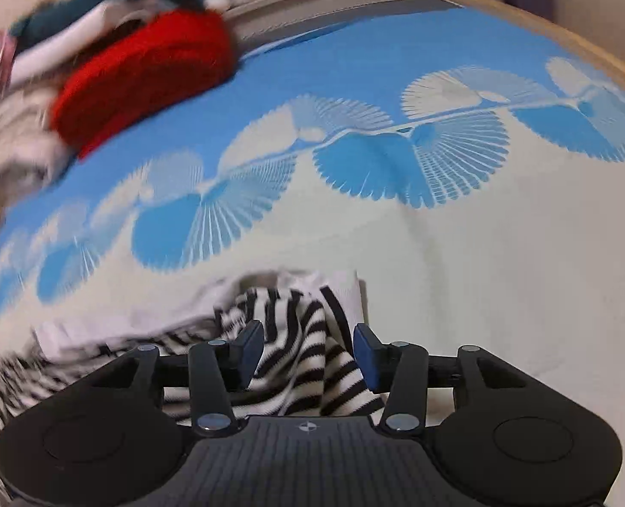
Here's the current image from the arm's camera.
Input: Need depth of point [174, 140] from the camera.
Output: 22.7 in
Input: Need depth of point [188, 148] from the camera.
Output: 20.6 in
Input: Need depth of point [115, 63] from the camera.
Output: 22.8 in
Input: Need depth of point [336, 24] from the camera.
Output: 30.9 in
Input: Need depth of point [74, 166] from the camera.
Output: 31.2 in
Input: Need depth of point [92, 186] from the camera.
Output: 23.8 in
